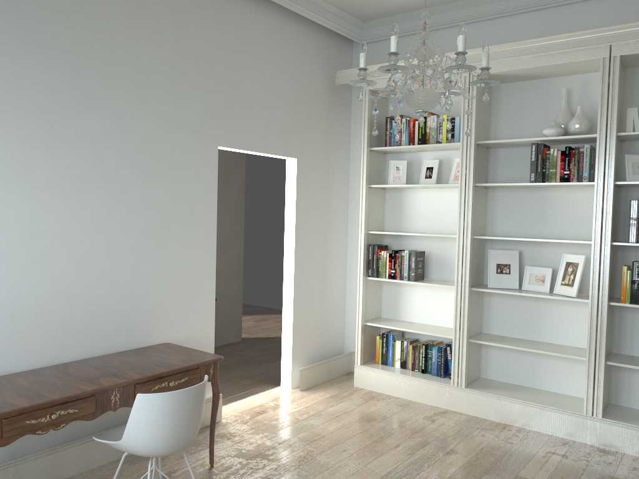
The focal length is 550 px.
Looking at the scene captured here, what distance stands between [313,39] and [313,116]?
26.1 inches

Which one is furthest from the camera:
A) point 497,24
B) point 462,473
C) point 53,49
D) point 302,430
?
point 497,24

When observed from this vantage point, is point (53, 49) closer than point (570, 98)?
Yes

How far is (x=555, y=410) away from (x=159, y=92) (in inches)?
137

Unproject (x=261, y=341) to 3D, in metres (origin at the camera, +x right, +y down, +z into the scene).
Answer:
(-0.69, 1.22, 6.60)

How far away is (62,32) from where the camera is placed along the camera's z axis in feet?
10.1

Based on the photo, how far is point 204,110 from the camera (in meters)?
3.90

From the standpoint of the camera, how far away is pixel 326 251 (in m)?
5.14

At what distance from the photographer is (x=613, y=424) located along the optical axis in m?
3.70

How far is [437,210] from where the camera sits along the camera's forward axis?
4.85 m

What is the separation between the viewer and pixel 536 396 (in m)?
4.18

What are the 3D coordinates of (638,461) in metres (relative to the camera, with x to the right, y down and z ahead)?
(2.04, 1.42, 3.54)

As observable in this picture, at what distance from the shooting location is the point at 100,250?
10.9 ft

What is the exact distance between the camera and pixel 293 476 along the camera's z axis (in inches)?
126

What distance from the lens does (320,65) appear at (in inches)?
195

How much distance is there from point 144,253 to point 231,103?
1.31m

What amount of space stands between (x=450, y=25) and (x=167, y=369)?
3.64 m

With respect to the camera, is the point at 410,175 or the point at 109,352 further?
the point at 410,175

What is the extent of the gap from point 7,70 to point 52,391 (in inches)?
64.7

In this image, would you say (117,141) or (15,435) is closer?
(15,435)

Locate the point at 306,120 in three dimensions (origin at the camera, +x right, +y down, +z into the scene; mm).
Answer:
(-117, -1040, 4818)

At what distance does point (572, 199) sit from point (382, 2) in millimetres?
2252

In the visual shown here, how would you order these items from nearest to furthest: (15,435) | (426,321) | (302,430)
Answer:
1. (15,435)
2. (302,430)
3. (426,321)
